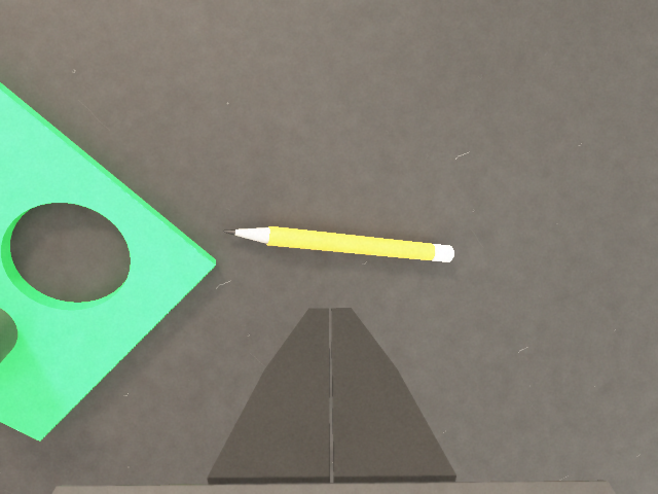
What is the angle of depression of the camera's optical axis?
67 deg
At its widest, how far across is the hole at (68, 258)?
2 inches
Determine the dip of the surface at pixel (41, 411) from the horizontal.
0 deg
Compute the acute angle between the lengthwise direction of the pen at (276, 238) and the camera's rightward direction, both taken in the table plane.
10 deg
